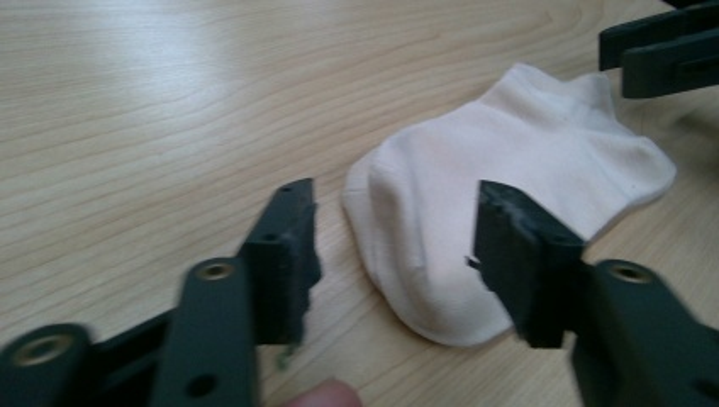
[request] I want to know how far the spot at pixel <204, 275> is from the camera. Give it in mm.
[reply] 67 millimeters
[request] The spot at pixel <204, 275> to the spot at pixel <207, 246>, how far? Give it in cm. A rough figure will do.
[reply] 6 centimeters
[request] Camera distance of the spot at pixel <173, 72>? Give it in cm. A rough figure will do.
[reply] 17 centimeters
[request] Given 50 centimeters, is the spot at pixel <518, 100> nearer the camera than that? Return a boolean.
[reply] true
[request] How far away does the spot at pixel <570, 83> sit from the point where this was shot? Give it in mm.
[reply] 210 millimeters
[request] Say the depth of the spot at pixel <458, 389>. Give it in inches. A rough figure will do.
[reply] 4 inches
